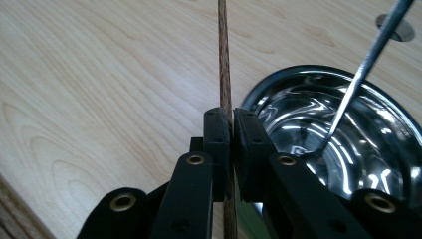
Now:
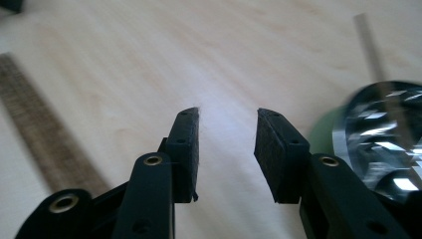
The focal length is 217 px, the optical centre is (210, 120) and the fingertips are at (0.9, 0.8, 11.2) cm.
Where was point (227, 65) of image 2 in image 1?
[152, 59]
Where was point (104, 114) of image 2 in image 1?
[16, 123]
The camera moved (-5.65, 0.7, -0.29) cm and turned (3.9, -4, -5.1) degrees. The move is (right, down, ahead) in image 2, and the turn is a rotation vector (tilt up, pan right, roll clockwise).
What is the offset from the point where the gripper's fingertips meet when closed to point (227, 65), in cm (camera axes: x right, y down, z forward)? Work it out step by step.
Match in image 1: (152, 59)
Lens distortion: small
Without the rotation = (152, 59) rotated by (-3.9, 4, 5.1) degrees = (174, 71)
Parallax in x = 174 − 227 = -53 px
Pixels from centre = 174 − 210 = -36 px
Depth = (focal length × move right − pixels from centre × move ahead) / parallax = (217 × (-5.65) − (-36) × (-0.29)) / (-53) = (-1226.05 − 10.44) / (-53) = -1236.49 / (-53) = 23.3 cm
Right of the camera = (x − centre x) × depth / focal length = (227 − 210) × 23.3 / 217 = 1.8 cm
Down from the camera = (y − centre y) × depth / focal length = (65 − 120) × 23.3 / 217 = -5.9 cm
Offset = (right, down, depth) − fingertips = (1.8, -5.9, 23.3) − (0.9, 0.8, 11.2) = (0.9, -6.7, 12.1) cm
Is that point where the fingertips would close? no
